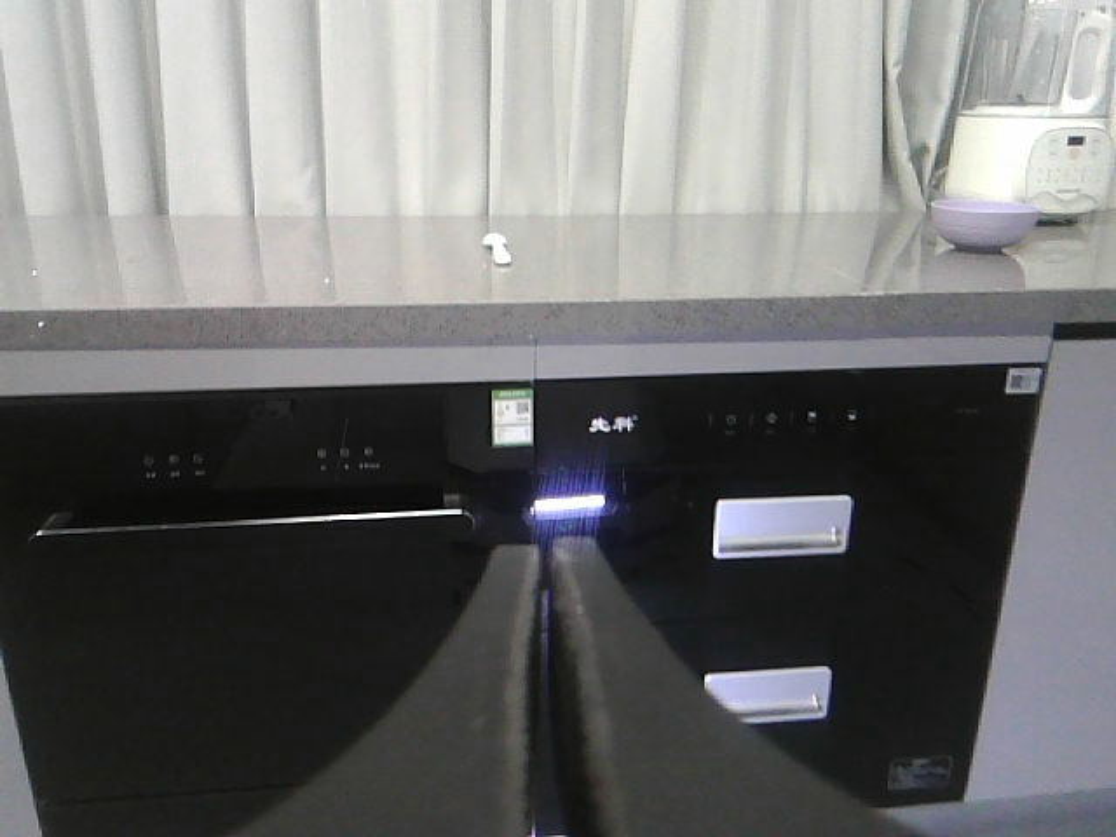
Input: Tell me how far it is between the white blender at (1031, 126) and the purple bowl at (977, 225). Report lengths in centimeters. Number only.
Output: 33.6
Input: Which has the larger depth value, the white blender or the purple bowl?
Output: white blender
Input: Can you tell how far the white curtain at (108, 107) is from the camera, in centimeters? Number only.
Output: 139.4
